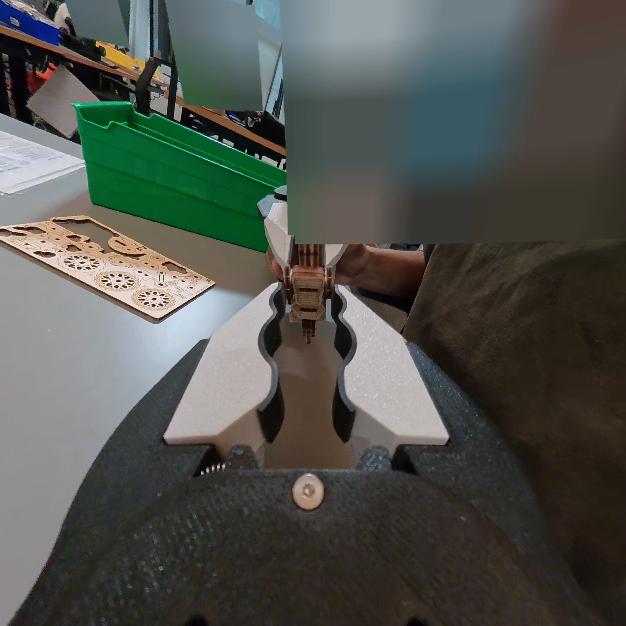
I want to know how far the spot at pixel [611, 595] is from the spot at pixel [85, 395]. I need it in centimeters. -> 28.8 cm
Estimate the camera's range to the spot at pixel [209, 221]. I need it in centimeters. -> 37.5 cm
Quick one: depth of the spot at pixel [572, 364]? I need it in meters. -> 0.148 m
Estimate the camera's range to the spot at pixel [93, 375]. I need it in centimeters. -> 16.6 cm
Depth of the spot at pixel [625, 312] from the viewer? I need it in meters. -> 0.131 m
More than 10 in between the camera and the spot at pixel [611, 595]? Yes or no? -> No
